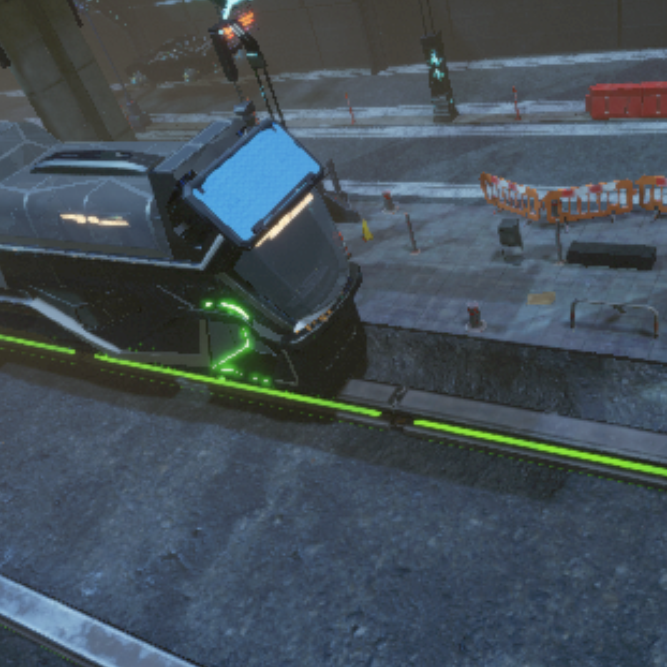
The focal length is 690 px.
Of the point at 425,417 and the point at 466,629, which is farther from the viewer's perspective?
the point at 425,417

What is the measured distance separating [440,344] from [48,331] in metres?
9.63

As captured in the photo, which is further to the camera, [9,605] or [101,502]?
[101,502]

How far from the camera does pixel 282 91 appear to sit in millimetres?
29980

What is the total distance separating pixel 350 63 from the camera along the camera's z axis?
97.6 feet

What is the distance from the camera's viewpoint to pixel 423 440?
45.3 ft

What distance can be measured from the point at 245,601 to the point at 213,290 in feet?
18.3

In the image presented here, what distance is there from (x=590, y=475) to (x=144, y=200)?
11295 mm

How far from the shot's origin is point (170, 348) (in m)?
15.7

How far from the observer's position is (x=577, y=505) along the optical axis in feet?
37.4

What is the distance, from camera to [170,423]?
55.0ft

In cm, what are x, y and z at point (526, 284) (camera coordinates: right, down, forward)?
(430, -100, 1512)

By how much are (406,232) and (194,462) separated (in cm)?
795

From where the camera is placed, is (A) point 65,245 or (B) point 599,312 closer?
(B) point 599,312

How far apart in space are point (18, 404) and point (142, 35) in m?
21.0

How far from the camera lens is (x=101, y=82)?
20.3 m

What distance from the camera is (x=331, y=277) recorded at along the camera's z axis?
1394 centimetres

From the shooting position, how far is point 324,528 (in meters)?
12.8

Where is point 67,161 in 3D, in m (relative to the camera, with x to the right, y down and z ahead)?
(-5.02, -3.12, 14.72)

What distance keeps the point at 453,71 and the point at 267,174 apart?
16.2 m

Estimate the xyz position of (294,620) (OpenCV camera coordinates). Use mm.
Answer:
(-662, 4988, 11335)

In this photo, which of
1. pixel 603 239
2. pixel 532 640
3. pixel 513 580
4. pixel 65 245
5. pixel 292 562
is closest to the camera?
pixel 532 640

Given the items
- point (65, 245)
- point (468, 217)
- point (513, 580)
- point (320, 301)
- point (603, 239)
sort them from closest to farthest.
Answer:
point (513, 580), point (320, 301), point (65, 245), point (603, 239), point (468, 217)
